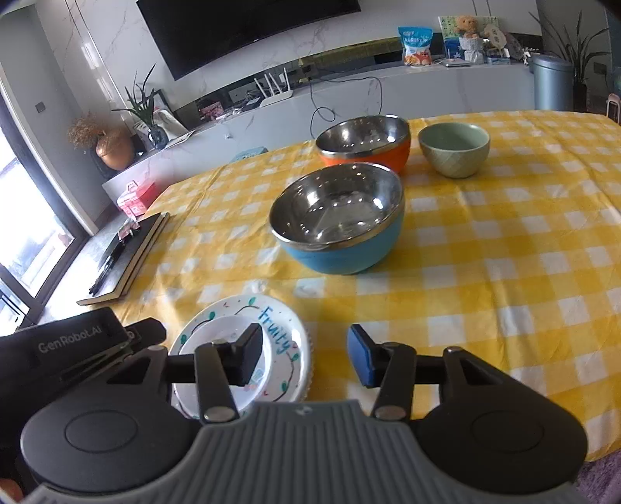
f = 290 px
<question>Please tell me the depth of the spot at pixel (280, 169) as seen from the camera. No need to be exact. Spell it out.</question>
<answer>Fifty centimetres</answer>
<question>Please tell me the depth of the spot at pixel (92, 130) as seen from the camera. No need to be exact. Spell it out.</question>
<answer>One hundred sixty-two centimetres</answer>
<question>Please tell me the depth of the spot at pixel (78, 368) as seen from the camera. No need to be exact. Spell it out.</question>
<answer>Eight centimetres</answer>
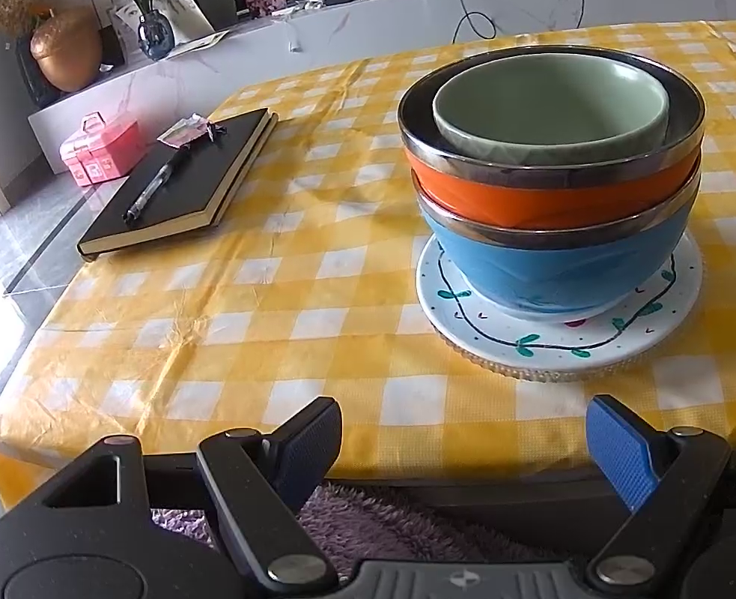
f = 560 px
<question>Please tell me the depth of the spot at pixel (667, 492) as seen from the camera. No need to be exact. Spell it out.</question>
<answer>Seven centimetres</answer>
<question>Please tell me the depth of the spot at pixel (634, 372) as seen from the camera. No need to be exact. Spell it out.</question>
<answer>Twenty-two centimetres</answer>
<question>Please tell me the depth of the spot at pixel (657, 43) as seen from the camera. No need to be exact. Spell it out.</question>
<answer>Fifty-one centimetres</answer>
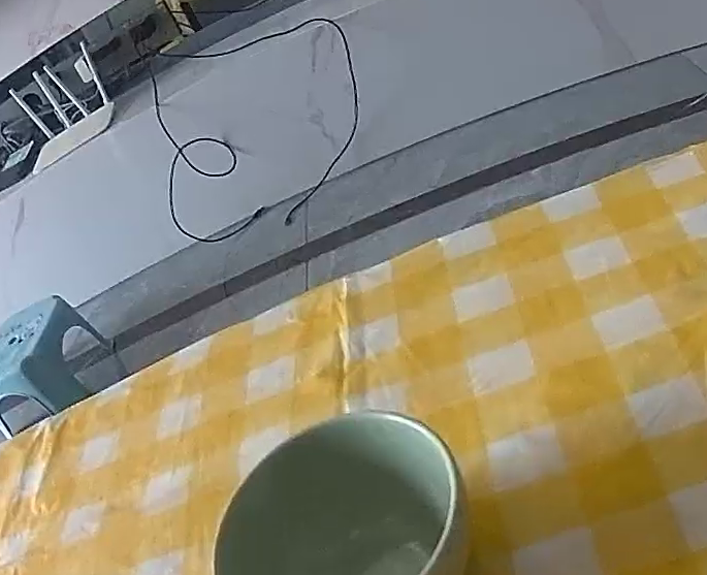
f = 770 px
<question>Please tell me the depth of the spot at pixel (91, 223) as seen from the camera. No need to be exact. Spell it out.</question>
<answer>One hundred forty-eight centimetres</answer>
<question>Please tell me the depth of the spot at pixel (224, 393) as seen from the camera. No need to be exact. Spell it out.</question>
<answer>Forty-three centimetres</answer>
<question>Please tell me the depth of the spot at pixel (289, 78) as seen from the camera. No need to be exact. Spell it out.</question>
<answer>One hundred thirty-seven centimetres</answer>
